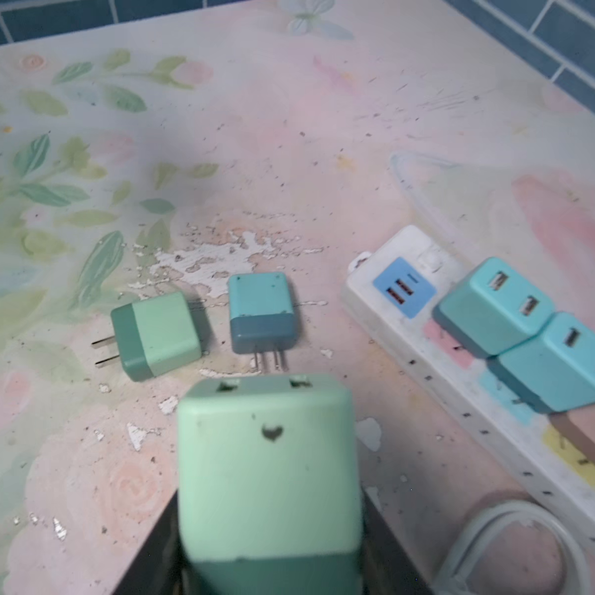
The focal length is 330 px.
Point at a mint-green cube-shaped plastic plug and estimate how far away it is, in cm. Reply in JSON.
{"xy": [156, 335], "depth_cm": 20.2}
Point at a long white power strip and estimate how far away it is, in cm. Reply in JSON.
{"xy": [516, 435], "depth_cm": 19.3}
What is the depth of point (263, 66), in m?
0.386
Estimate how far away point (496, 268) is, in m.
0.181
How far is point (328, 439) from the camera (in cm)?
7.1
